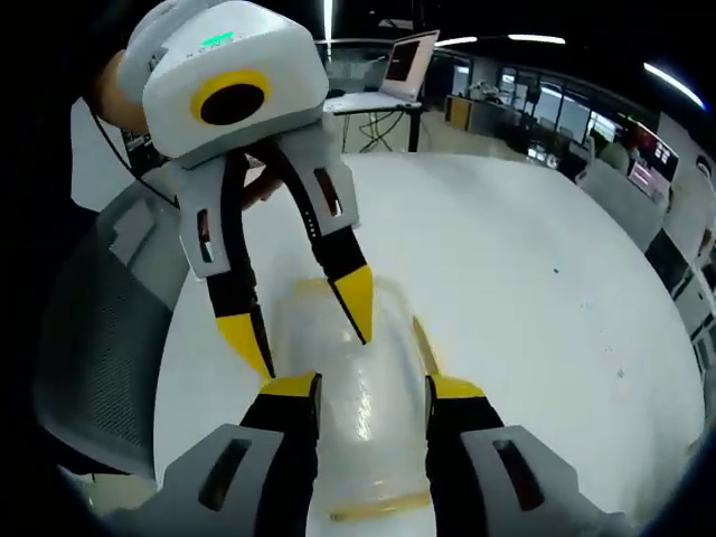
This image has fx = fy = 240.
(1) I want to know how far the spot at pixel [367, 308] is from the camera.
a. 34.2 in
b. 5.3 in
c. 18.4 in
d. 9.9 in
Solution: b.
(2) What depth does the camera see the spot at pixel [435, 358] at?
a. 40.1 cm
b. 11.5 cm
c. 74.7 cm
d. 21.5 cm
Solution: d.
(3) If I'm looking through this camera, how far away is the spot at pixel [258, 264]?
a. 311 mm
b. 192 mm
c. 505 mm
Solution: a.
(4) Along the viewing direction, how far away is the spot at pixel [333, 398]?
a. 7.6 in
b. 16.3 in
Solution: a.
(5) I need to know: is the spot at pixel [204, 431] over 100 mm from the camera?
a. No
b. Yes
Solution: b.
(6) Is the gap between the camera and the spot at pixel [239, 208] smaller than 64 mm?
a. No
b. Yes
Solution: a.
